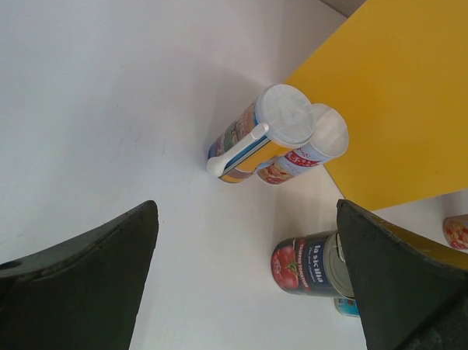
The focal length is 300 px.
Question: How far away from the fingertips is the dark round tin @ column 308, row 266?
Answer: 0.205 meters

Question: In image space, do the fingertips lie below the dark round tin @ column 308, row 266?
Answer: No

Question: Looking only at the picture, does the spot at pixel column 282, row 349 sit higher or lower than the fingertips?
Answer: Lower

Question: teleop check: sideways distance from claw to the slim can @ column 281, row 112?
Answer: Right: 0.031 meters

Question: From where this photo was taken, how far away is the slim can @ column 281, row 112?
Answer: 0.284 meters

